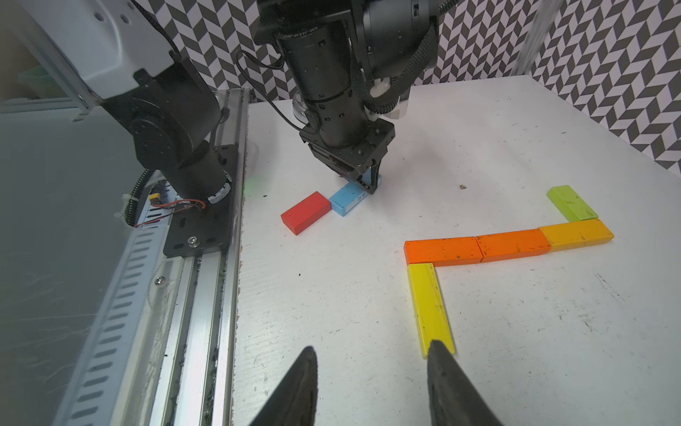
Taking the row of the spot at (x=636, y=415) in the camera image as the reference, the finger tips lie above it.
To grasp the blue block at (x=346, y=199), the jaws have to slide left.
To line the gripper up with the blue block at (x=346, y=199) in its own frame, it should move 2cm left and 4cm down.
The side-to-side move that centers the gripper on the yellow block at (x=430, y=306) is 7cm right.
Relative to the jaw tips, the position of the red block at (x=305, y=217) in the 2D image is higher.
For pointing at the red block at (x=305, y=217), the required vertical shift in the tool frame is down.
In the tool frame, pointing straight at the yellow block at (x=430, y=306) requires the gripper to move down.
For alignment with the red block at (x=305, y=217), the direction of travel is left.
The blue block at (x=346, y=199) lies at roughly 33cm from the camera.
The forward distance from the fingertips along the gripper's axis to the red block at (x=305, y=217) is 22cm.
